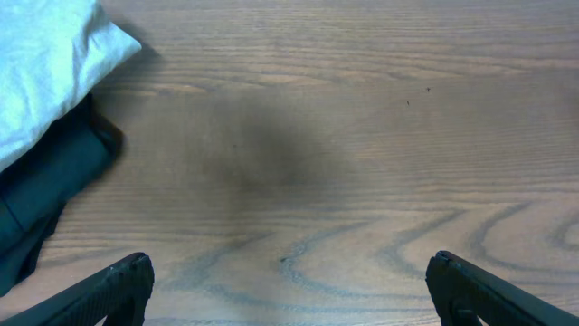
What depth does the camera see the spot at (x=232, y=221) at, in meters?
0.310 meters
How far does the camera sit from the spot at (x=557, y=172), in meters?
0.354 meters
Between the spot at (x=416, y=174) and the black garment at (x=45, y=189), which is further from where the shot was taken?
the spot at (x=416, y=174)
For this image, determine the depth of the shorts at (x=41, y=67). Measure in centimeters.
22.6 centimeters
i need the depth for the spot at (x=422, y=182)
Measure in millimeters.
339 millimeters
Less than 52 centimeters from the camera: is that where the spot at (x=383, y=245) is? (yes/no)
yes
